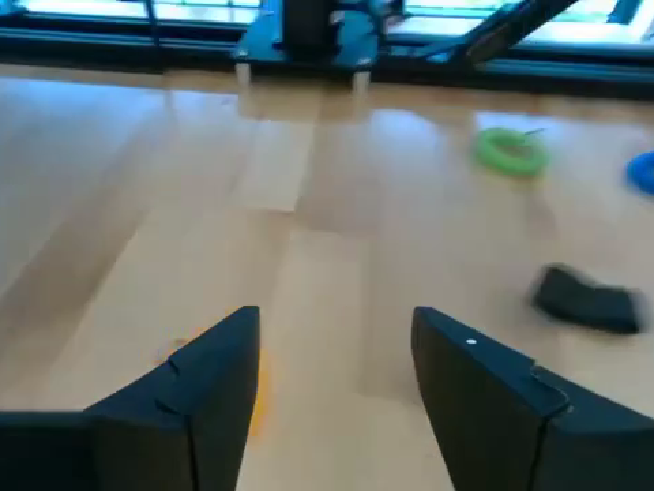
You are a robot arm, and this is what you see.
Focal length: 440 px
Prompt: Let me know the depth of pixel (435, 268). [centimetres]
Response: 25.1

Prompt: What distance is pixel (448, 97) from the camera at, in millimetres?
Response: 393

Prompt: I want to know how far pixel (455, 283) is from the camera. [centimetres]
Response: 24.4

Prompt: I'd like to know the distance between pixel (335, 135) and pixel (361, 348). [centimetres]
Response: 18.8

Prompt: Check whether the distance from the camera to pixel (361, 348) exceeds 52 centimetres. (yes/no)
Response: no

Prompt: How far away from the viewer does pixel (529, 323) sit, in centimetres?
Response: 22.8

